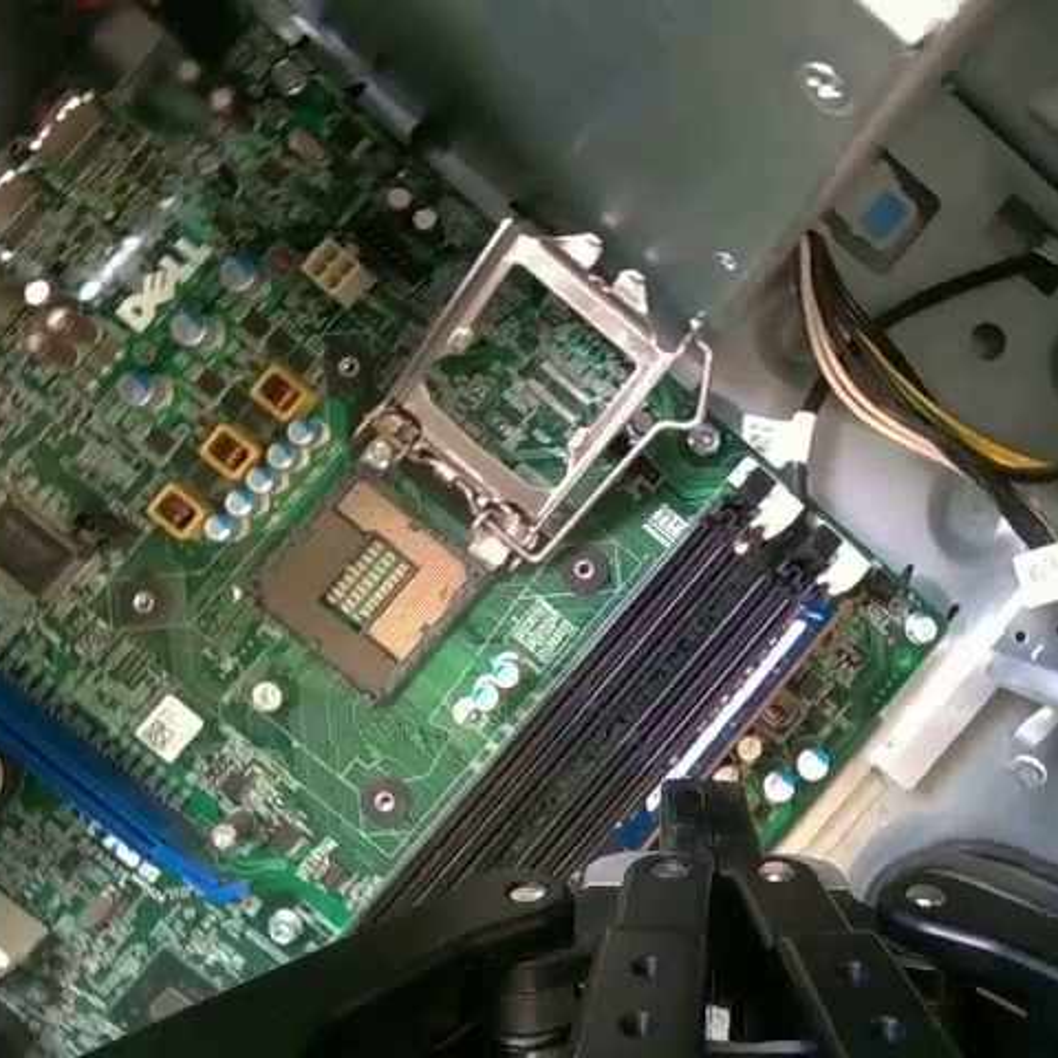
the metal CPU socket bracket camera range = 207 millimeters.
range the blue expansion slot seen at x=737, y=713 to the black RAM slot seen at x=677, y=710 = 16 millimeters.
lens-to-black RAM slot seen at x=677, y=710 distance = 210 millimeters.
